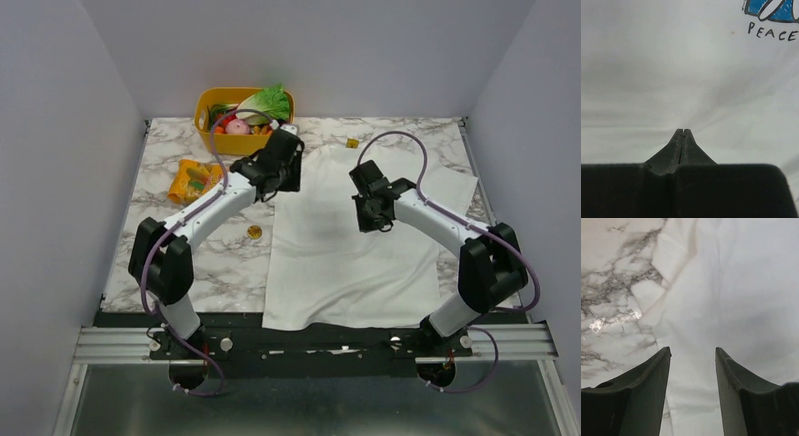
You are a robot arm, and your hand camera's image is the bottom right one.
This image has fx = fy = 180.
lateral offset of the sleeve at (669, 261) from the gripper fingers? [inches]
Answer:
left by 1.6 inches
